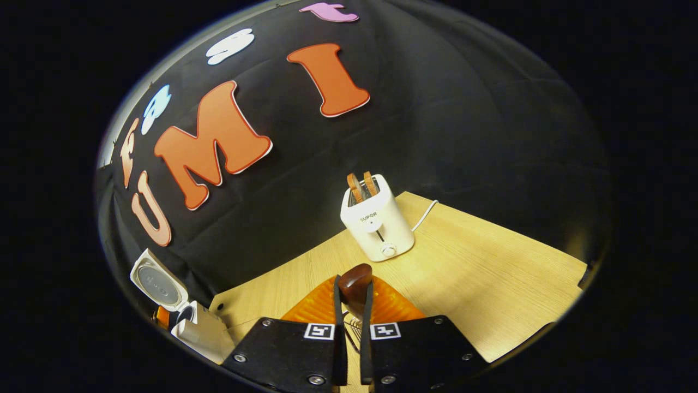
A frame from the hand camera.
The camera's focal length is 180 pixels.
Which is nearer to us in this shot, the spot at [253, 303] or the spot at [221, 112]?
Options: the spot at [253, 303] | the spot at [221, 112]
the spot at [221, 112]
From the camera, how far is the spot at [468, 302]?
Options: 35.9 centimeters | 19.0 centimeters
19.0 centimeters
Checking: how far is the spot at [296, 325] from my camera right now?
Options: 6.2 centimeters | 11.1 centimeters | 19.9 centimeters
6.2 centimeters
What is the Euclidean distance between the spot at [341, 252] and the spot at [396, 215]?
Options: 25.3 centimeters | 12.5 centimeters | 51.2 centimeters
25.3 centimeters
